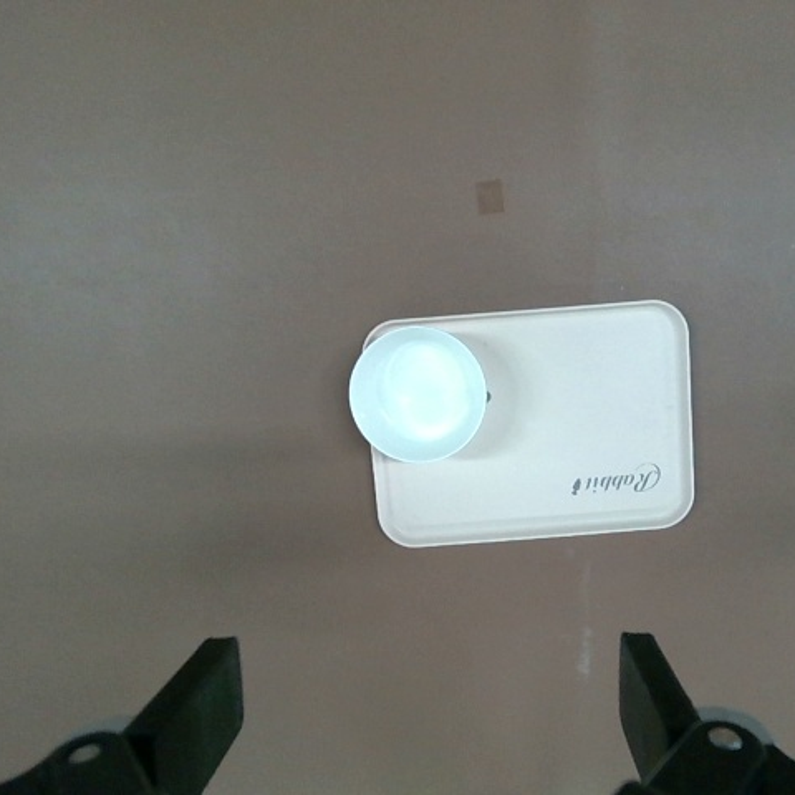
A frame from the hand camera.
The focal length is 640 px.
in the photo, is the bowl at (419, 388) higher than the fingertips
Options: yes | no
yes

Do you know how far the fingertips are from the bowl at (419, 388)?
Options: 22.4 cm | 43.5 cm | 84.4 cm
43.5 cm

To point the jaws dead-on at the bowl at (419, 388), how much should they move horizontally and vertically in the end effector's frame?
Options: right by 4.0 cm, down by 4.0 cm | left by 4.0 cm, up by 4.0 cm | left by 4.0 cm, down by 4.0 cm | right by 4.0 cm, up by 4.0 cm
left by 4.0 cm, up by 4.0 cm

